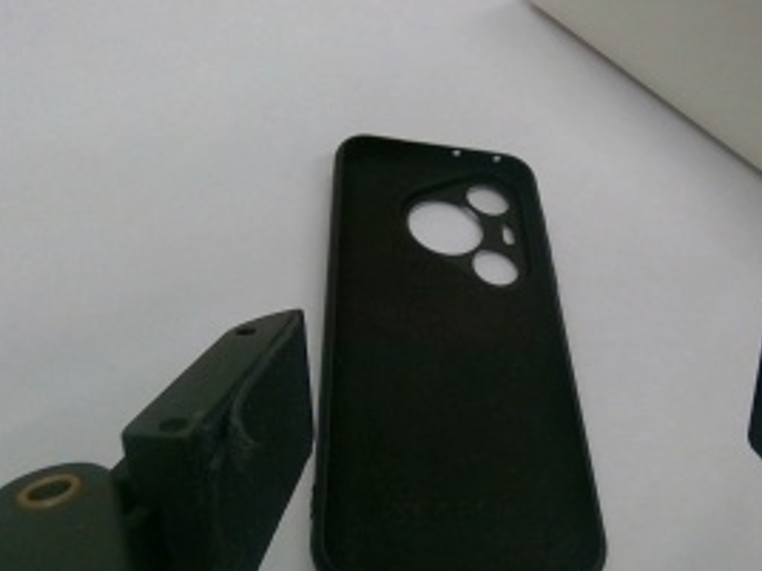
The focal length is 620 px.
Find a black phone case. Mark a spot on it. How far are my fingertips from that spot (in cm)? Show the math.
Where the fingertips would meet: pixel (524, 352), depth ≈ 11.2 cm
Black phone case: pixel (453, 487), depth ≈ 17.3 cm
Ahead = object depth - fingertip depth = 17.3 - 11.2 = 6.1 cm
Right of the fingertips ≈ -1.4 cm
Down from the fingertips ≈ 3.9 cm
Straight-line distance = sqrt(ahead^2 + right^2 + down^2) = sqrt(6.1^2 + (-1.4)^2 + 3.9^2) = 7.4 cm
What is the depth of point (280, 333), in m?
0.090
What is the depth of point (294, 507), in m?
0.161
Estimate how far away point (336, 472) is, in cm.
16.7
